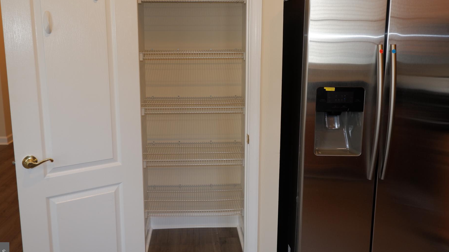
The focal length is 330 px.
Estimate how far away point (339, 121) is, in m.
1.817
